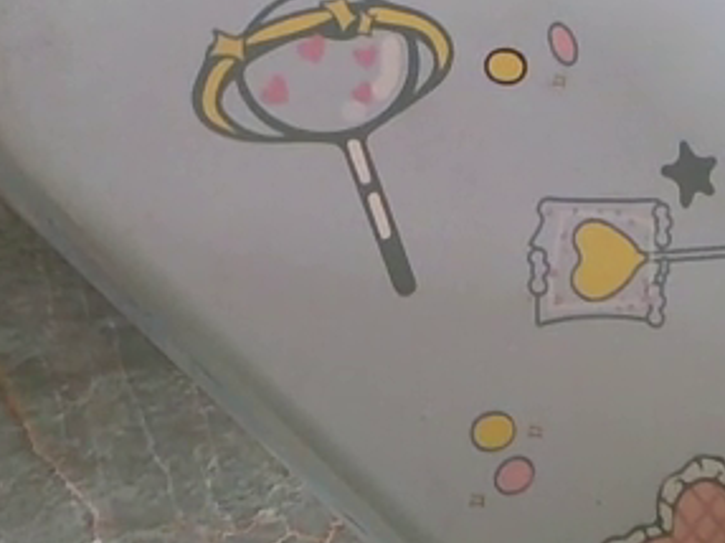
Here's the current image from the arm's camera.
What's the 3D distance the spot at (67, 105) to the spot at (295, 320)?
=> 2.4 cm
How far is it from the spot at (110, 265) over to the spot at (72, 13)?
=> 1.9 cm
Next, the distance between the spot at (708, 171) and the spot at (569, 508).
=> 3.3 cm
